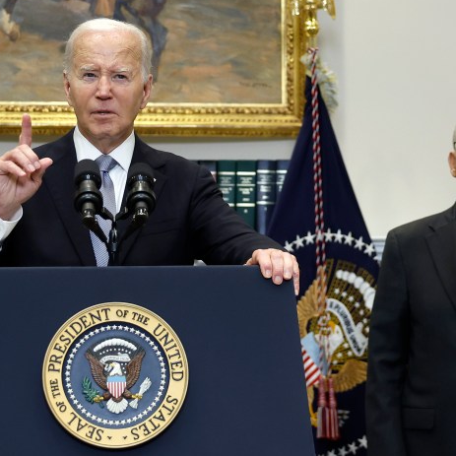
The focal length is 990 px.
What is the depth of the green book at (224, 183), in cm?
432.4
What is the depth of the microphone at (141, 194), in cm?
186.2
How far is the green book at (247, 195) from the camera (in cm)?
432.0
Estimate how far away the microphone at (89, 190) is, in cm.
185.2
